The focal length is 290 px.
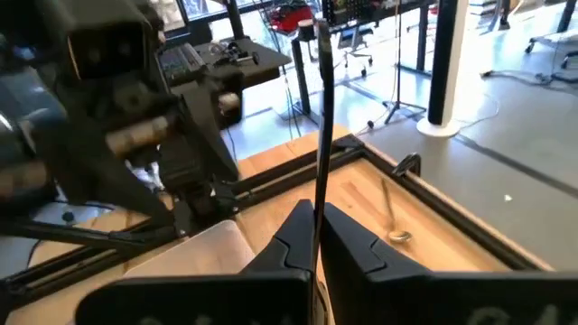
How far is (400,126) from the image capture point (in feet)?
7.717

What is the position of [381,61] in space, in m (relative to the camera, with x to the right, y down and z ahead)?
(1.070, -1.233, 3.583)

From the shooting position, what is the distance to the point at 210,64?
0.950m

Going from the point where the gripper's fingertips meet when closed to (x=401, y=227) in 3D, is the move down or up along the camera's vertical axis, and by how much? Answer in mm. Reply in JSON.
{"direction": "down", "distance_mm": 95}

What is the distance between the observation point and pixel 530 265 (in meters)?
0.394

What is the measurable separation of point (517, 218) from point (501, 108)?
4.004ft

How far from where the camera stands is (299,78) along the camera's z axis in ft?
8.751

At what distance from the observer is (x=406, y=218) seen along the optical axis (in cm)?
51.6

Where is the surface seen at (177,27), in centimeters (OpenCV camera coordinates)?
(-109.9, -126.3, 272.0)

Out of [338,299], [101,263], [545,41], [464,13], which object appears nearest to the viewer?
[338,299]

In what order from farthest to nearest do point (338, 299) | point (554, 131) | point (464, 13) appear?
point (554, 131)
point (464, 13)
point (338, 299)

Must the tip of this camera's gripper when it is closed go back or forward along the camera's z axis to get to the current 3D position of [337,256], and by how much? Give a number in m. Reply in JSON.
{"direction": "back", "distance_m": 0.032}

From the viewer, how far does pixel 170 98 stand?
21.6cm

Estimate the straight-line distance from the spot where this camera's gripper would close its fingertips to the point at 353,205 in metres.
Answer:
0.471

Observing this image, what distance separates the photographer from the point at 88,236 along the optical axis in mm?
496

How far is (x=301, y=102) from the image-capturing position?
282.0 cm

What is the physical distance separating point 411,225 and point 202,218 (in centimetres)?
38.6

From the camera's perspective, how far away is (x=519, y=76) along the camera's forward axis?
8.876 feet

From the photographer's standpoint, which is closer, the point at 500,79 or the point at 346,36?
the point at 500,79

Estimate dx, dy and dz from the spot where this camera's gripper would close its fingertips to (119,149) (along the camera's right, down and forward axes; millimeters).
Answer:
(-127, -27, 84)

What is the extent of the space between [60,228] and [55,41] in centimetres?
42.9

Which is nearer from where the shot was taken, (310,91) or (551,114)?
(551,114)

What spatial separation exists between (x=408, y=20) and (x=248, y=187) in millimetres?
3615

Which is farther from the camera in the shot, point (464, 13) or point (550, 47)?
point (550, 47)

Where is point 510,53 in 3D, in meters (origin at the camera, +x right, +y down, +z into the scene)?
(2.347, -1.178, 3.139)

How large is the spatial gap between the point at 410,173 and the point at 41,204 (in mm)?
562

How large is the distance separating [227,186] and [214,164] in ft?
1.431
